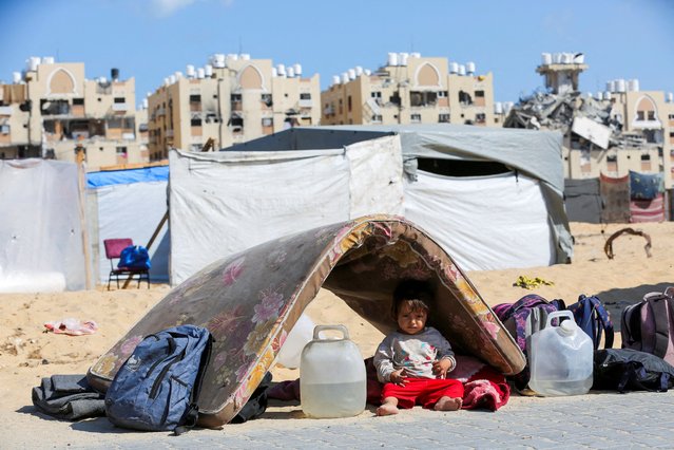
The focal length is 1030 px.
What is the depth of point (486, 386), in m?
5.703
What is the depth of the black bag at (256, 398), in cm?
554.1
